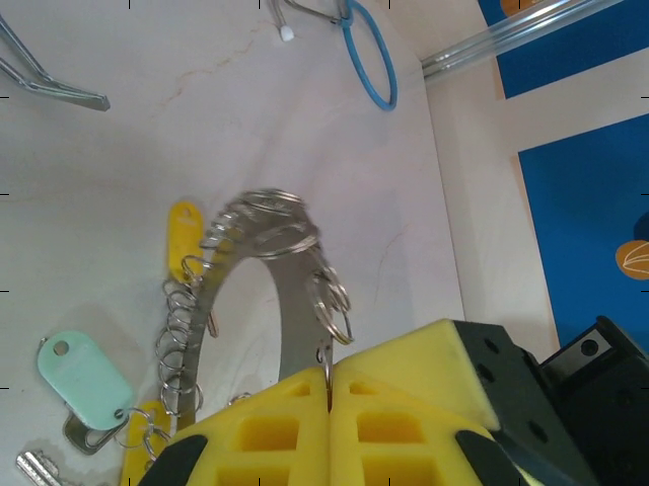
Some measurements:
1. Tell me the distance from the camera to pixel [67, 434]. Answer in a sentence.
It's about 16.3 centimeters away.
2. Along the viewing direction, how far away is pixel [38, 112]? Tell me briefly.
About 18.0 centimeters from the camera.
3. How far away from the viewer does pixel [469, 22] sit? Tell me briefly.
74.8 centimeters or so.
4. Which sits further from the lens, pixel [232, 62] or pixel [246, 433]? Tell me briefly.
Pixel [232, 62], I'd say.
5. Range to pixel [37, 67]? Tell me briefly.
Depth: 18.2 centimeters.
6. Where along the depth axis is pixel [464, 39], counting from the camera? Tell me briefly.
About 78.8 centimeters.
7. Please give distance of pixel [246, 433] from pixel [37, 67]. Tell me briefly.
19.9 centimeters or so.
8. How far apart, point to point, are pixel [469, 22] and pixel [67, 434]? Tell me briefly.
85.5 centimeters or so.
